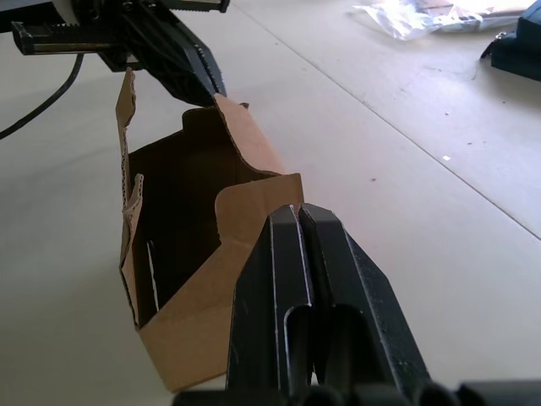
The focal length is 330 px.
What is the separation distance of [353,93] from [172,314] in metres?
0.303

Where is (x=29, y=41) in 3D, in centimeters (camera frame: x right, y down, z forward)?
(-11.1, -7.4, 15.0)

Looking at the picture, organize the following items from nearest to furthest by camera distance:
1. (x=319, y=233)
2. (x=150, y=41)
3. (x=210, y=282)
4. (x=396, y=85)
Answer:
(x=319, y=233), (x=210, y=282), (x=150, y=41), (x=396, y=85)

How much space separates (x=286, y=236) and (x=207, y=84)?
115 mm

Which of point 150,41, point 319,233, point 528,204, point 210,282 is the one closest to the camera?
point 319,233

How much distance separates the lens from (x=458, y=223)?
0.221 metres

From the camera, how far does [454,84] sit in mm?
348

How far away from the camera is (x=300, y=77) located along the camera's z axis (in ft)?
1.206

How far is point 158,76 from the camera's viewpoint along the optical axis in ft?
0.564

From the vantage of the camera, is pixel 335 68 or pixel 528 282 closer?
pixel 528 282

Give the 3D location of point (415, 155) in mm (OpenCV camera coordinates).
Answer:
(118, -40, 273)

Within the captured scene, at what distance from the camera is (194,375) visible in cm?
13.2

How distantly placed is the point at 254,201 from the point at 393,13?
0.456m

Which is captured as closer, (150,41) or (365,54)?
(150,41)

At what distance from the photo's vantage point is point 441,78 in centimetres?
35.8

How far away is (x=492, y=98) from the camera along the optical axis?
32.5 centimetres

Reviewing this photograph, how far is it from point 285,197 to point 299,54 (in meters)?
0.349

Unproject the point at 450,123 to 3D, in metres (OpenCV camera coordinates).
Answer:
(0.163, -0.073, 0.302)

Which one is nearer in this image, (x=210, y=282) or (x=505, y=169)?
(x=210, y=282)

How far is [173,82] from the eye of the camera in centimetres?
16.9

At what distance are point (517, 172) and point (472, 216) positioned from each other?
2.65 inches

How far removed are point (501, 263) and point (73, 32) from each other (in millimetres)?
268

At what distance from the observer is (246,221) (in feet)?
0.361
